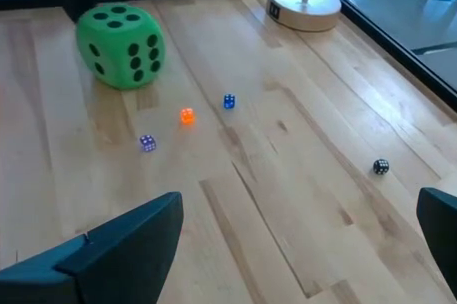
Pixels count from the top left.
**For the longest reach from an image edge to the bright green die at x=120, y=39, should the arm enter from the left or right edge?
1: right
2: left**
1

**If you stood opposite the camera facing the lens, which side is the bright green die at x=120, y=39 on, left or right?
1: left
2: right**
2

